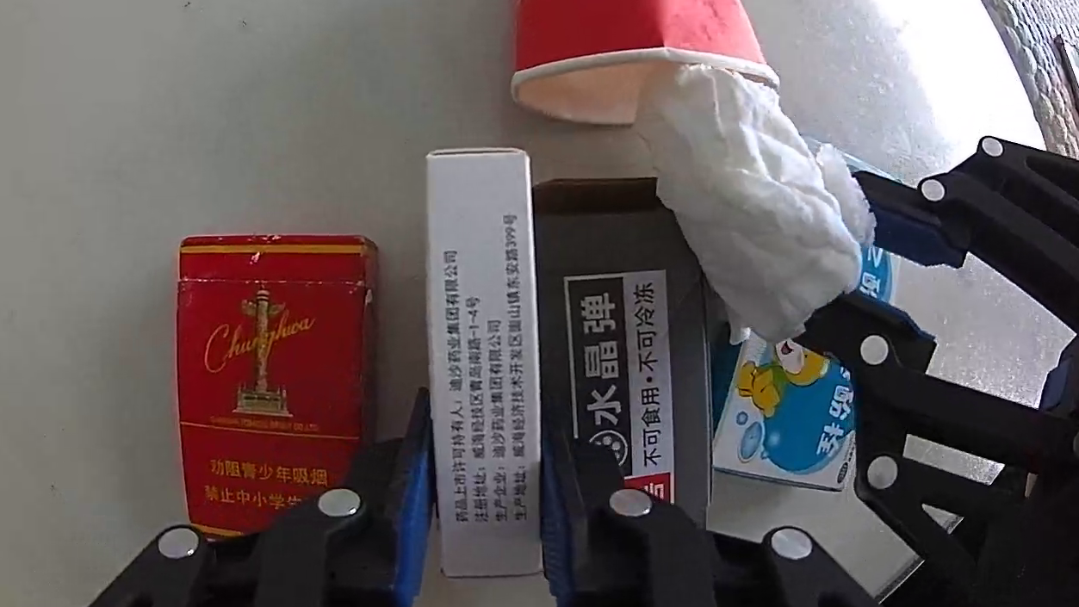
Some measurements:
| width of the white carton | 2.0 cm |
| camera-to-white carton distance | 9.6 cm |
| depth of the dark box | 13.2 cm |
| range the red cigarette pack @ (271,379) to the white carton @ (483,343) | 6.7 cm |
